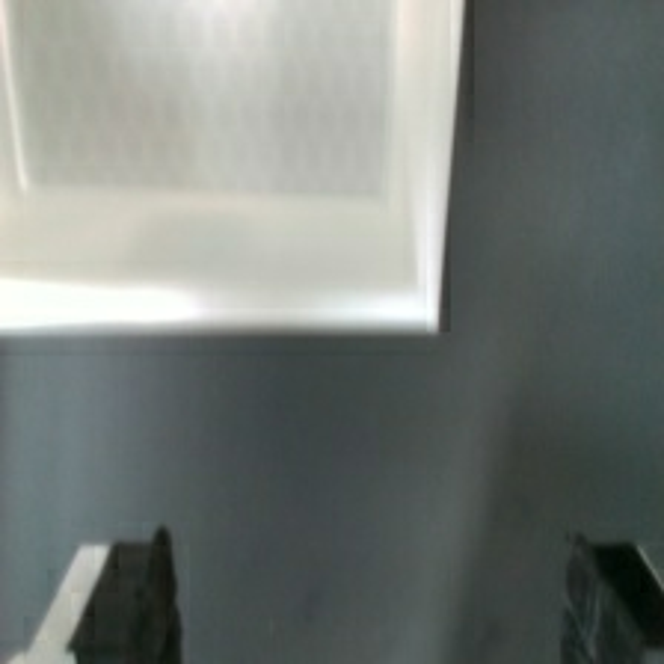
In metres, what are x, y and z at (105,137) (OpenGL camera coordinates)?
(-0.061, 0.028, -0.124)

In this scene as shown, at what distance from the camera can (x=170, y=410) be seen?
0.473 ft

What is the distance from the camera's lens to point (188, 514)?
0.15m

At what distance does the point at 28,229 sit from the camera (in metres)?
0.13

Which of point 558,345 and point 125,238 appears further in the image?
point 558,345

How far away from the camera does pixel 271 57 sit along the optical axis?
0.405 feet

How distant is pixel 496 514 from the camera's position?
165 mm

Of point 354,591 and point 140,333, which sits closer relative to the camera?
point 140,333

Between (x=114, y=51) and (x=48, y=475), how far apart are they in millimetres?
77

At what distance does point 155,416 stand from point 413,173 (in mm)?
88

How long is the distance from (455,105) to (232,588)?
0.374 feet

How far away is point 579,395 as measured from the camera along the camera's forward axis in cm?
15.7

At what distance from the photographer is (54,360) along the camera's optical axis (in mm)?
137

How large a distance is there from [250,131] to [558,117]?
0.287 ft

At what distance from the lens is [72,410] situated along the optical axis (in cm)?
14.1

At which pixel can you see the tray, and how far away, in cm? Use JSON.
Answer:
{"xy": [208, 149], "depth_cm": 12.7}

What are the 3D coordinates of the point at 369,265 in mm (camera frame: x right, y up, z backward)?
(10, 10, -139)
